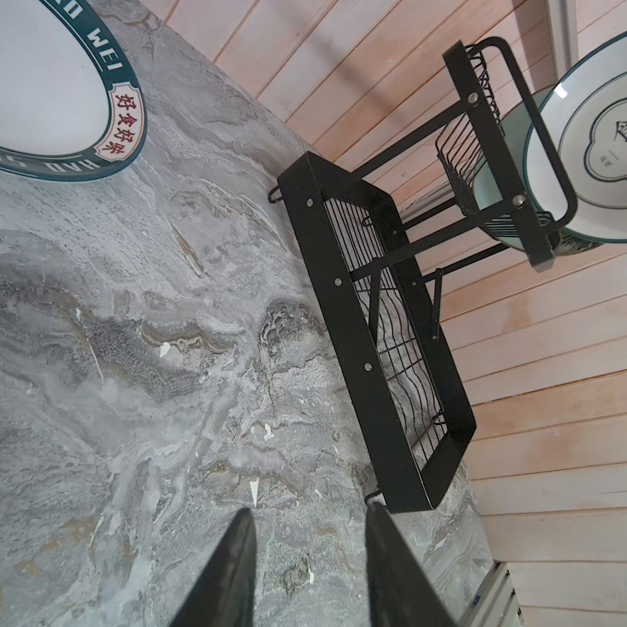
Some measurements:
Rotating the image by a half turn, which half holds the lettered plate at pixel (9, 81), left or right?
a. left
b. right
b
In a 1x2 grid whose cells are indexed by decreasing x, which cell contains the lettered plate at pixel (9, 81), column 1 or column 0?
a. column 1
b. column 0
a
